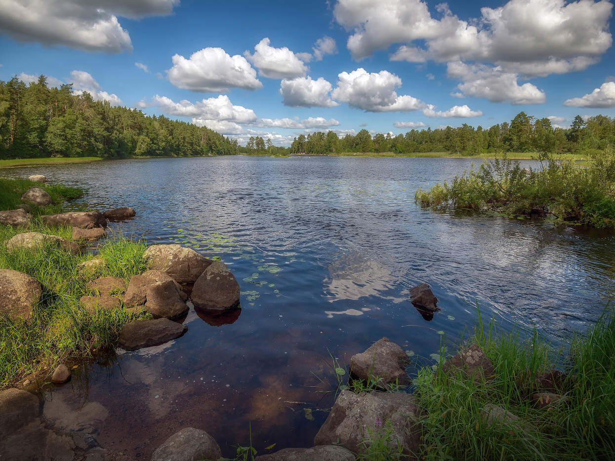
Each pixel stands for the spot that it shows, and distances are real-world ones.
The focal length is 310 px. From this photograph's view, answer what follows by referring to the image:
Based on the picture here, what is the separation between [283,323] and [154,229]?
15.4 m

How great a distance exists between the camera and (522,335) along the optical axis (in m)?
9.82

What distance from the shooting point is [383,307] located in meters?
11.6

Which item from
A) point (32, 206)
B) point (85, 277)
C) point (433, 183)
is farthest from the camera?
point (433, 183)

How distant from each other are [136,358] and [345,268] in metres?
9.71

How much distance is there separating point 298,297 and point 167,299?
484 cm

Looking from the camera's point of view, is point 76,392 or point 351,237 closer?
point 76,392

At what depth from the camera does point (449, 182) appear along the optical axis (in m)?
51.4

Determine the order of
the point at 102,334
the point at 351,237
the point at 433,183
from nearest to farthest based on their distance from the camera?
the point at 102,334
the point at 351,237
the point at 433,183

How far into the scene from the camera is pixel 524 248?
748 inches

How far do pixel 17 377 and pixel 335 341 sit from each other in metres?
8.13

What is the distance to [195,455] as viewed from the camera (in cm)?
476

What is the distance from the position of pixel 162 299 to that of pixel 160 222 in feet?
50.2

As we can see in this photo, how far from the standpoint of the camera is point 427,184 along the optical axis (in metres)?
51.5

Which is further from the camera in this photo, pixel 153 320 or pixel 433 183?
pixel 433 183

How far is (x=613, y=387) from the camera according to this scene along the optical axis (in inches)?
193

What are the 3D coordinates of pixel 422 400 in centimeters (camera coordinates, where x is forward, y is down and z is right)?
(559, 299, 201)

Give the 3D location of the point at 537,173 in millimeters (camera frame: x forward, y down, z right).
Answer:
(28063, -4957, 19905)

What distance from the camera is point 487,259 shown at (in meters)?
16.9

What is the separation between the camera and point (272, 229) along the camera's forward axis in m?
22.7

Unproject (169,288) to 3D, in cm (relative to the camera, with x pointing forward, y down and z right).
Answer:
(1101, 210, -496)

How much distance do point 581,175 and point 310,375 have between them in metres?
28.0

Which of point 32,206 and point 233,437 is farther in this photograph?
point 32,206
